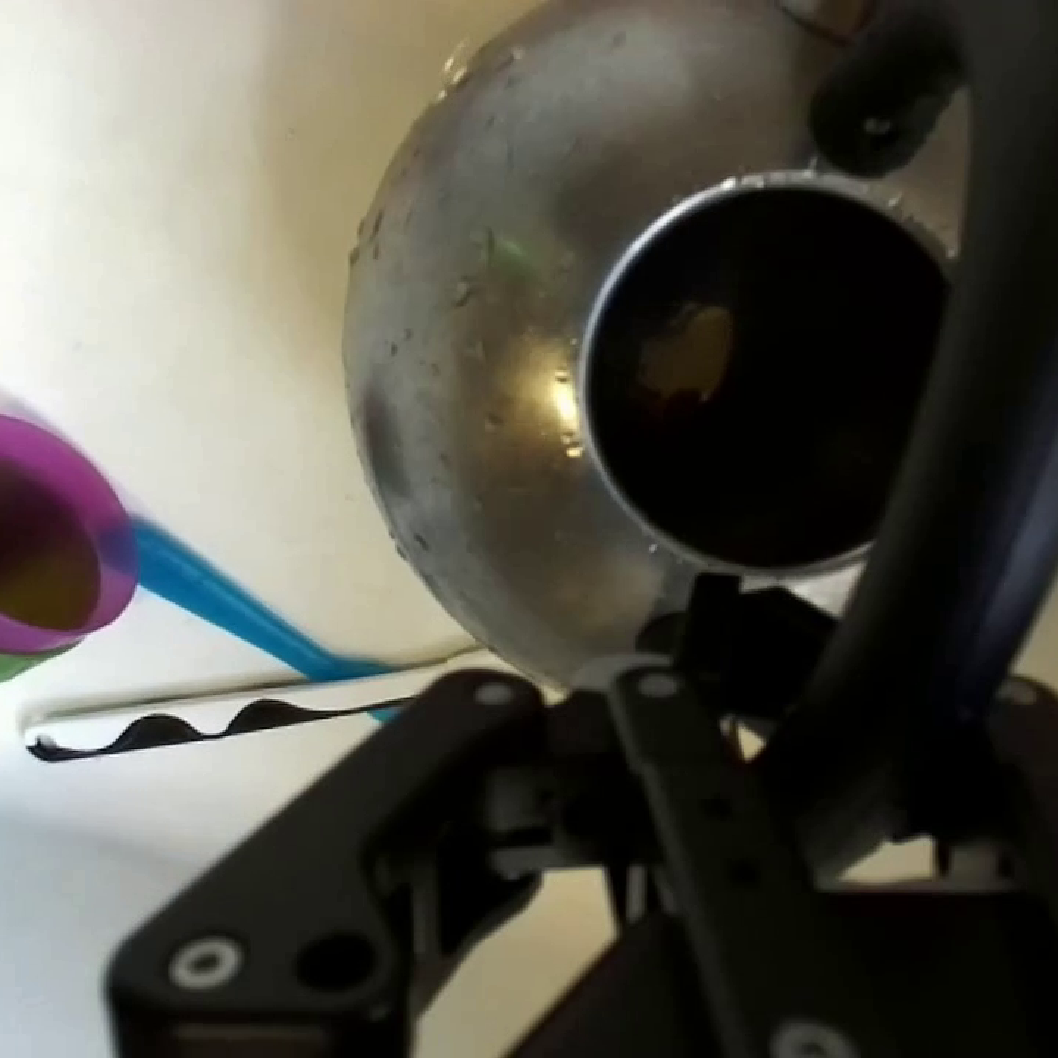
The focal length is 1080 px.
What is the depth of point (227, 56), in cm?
30.5
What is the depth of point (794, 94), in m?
0.188
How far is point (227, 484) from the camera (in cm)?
37.0
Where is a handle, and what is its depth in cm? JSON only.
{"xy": [1039, 338], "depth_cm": 10.0}
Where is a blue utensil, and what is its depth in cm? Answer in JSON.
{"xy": [224, 604], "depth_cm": 39.0}
